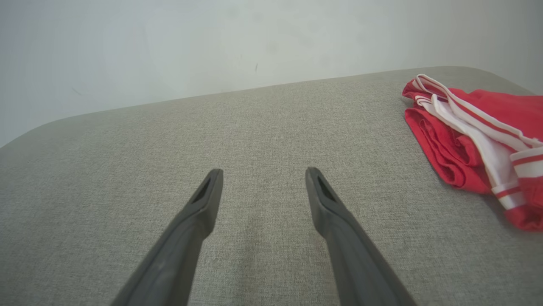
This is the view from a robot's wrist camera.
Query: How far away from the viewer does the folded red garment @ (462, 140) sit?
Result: 0.168m
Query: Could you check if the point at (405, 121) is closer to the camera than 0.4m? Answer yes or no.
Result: Yes
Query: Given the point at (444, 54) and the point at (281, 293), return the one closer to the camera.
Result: The point at (281, 293)
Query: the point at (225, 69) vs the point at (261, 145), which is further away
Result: The point at (225, 69)
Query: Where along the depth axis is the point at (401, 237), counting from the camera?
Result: 0.139m
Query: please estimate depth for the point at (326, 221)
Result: 0.079m
